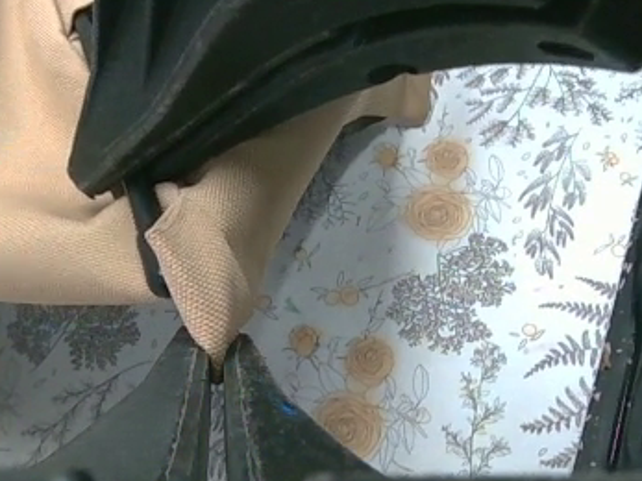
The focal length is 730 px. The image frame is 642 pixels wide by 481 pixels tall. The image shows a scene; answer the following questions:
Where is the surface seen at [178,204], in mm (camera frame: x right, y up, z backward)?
(-28, 7, -139)

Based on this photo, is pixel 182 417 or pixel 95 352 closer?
pixel 182 417

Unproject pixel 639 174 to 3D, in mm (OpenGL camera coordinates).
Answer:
(190, 39, -466)

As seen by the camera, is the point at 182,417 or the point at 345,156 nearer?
the point at 182,417

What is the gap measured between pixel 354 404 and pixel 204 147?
0.284m

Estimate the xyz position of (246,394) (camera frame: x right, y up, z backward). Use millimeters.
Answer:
(-11, -22, -103)

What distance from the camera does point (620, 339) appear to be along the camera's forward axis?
1.368 ft

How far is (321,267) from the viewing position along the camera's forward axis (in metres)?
0.451

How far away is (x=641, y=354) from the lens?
1.355ft

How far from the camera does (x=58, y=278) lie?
15.9 centimetres

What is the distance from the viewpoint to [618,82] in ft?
1.647

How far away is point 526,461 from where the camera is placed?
38.6 cm

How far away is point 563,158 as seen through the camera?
47.6 centimetres

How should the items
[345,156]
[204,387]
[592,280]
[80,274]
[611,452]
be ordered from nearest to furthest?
[204,387], [80,274], [611,452], [592,280], [345,156]

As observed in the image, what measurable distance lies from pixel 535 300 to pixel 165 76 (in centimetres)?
33.3

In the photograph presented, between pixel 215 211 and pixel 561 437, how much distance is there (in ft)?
1.019

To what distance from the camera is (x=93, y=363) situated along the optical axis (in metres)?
0.430

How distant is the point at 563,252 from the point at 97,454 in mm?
400

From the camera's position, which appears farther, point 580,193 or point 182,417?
point 580,193

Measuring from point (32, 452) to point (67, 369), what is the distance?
0.053m

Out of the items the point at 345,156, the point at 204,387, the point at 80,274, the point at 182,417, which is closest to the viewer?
the point at 182,417

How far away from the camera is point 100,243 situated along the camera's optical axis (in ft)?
0.501

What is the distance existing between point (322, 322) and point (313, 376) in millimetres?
34
